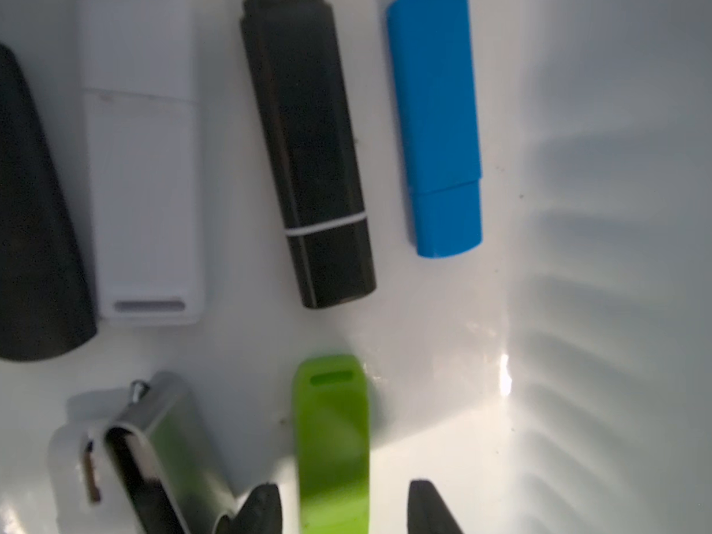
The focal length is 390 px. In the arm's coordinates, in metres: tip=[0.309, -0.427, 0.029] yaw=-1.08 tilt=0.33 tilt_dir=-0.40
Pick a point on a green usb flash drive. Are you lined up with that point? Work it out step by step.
Green usb flash drive: pixel (332, 434)
Where the gripper would land: (345, 465)
Error right in the picture: about -0.003 m
Error up in the picture: about 0.009 m
Picture right, in the arm's axes = (cos(yaw), sin(yaw)) = (cos(-1.08), sin(-1.08)) = (0.471, -0.882)
Picture up, in the arm's axes = (-sin(yaw), cos(yaw)) = (0.882, 0.471)
Move = error right * picture right + error up * picture up = -0.003 * (0.471, -0.882) + 0.009 * (0.882, 0.471) = (0.007, 0.007) m
Goal = tip + move = (0.309, -0.427) + (0.007, 0.007) = (0.316, -0.420) m
Length of the move = sqrt(0.007^2 + 0.007^2) = 0.010 m
Lined up (within 0.02 m)? 0.010 < 0.02, so yes
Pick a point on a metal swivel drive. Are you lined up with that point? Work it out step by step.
Metal swivel drive: pixel (158, 463)
Where the gripper would land: (345, 465)
Error right in the picture: about -0.040 m
Error up in the picture: about 0.014 m
Picture right, in the arm's axes = (cos(yaw), sin(yaw)) = (cos(-1.08), sin(-1.08)) = (0.471, -0.882)
Picture up, in the arm's axes = (-sin(yaw), cos(yaw)) = (0.882, 0.471)
Move = error right * picture right + error up * picture up = -0.040 * (0.471, -0.882) + 0.014 * (0.882, 0.471) = (-0.006, 0.042) m
Goal = tip + move = (0.309, -0.427) + (-0.006, 0.042) = (0.303, -0.385) m
Length of the move = sqrt((-0.006)^2 + 0.042^2) = 0.042 m
Lined up (within 0.02 m)? 0.042 >= 0.02, so no
